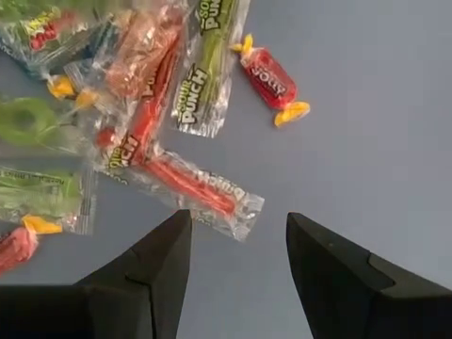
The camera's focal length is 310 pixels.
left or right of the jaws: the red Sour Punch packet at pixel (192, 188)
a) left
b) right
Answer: a) left
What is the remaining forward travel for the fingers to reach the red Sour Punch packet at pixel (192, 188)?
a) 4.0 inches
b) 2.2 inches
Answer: b) 2.2 inches
